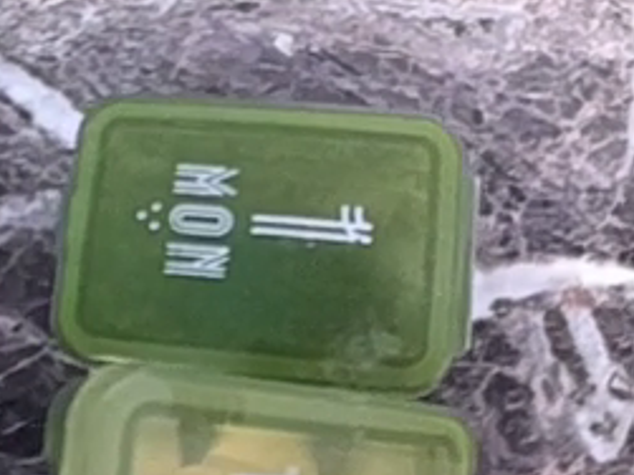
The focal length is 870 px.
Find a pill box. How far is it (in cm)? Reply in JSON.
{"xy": [274, 243], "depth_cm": 8.4}
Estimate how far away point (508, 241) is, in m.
0.107
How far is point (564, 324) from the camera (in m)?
0.105
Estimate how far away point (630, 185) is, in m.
0.107
